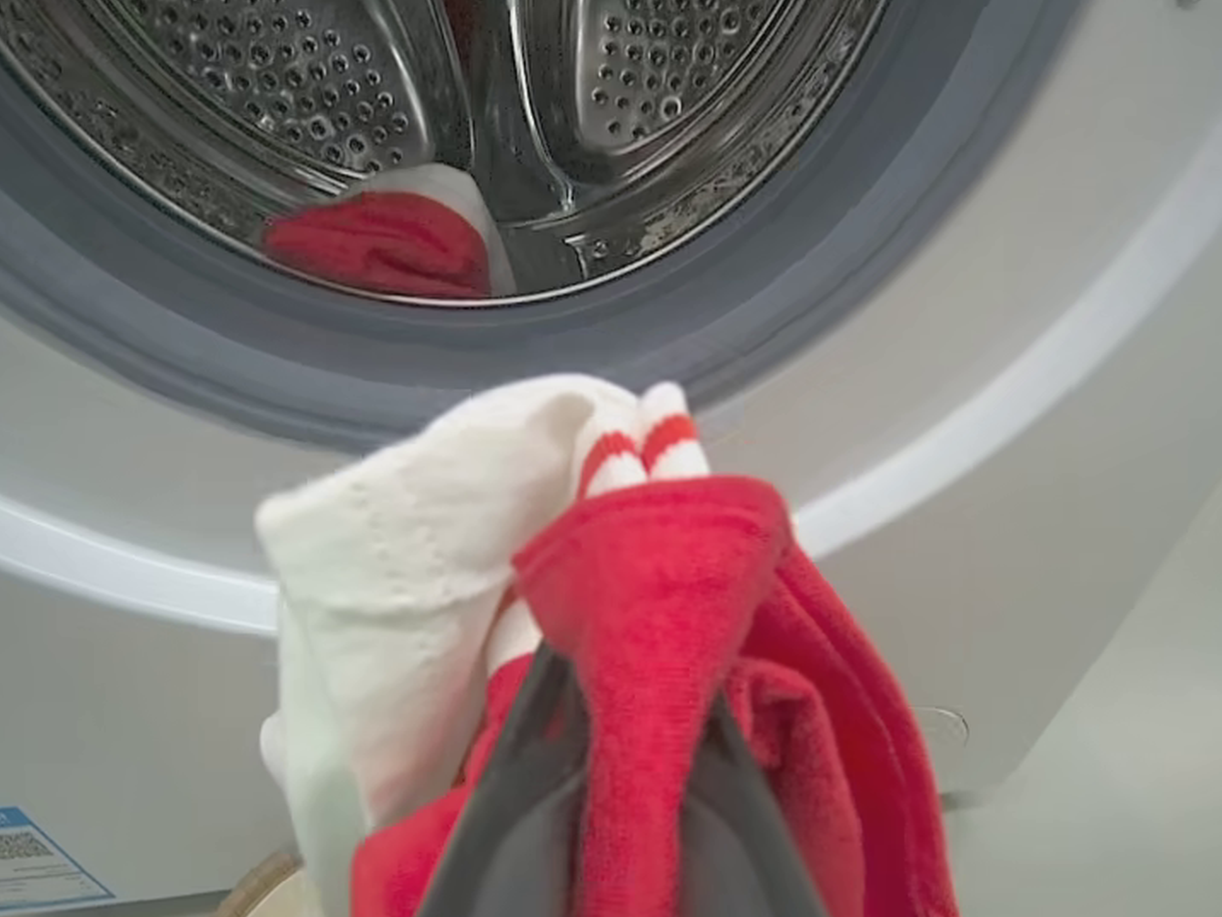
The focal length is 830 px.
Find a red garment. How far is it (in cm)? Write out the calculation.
Pixel: (381, 241)
Endpoints: (267, 230), (487, 251)
Size in pixels = sqrt((487 - 267)^2 + (251 - 230)^2) = 221 px
Physical size ≈ 7.6 cm
Depth = focal length * physical size / size in pixels = 830 * 7.6 / 221 = 28.5 cm
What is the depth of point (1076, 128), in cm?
22.3
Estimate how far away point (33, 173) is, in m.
0.21
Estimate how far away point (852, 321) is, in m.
0.26
